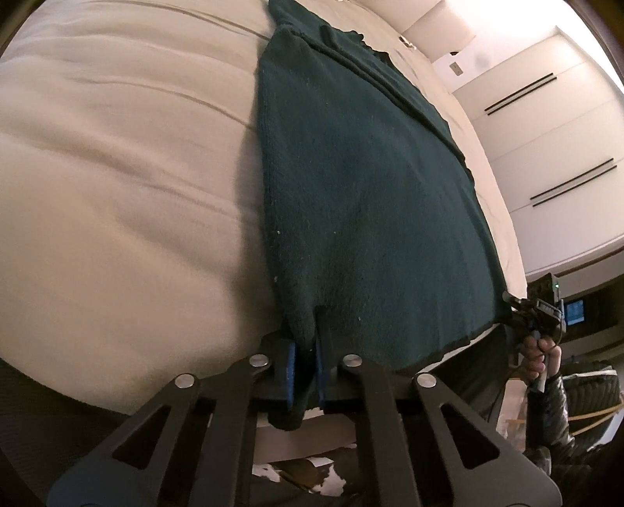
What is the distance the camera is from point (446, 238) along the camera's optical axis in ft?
0.825

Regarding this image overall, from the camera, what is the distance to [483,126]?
163.7 cm

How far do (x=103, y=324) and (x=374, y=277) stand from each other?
6.40 inches

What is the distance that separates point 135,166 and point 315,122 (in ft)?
0.458

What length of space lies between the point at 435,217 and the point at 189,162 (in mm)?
249

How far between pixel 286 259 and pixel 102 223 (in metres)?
0.097

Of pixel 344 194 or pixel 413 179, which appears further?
pixel 413 179

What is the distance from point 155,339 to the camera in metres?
0.089

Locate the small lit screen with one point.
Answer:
[574,313]

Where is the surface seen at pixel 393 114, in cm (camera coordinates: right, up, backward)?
(12.3, 19.2, -28.2)

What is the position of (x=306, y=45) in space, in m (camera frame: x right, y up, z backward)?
(0.002, 0.240, -0.205)

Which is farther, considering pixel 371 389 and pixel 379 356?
pixel 379 356

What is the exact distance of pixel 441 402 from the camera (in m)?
0.054

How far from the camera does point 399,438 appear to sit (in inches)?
1.72

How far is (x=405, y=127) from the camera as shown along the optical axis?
288mm

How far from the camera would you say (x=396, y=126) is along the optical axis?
26.9cm

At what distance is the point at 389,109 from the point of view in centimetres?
27.8
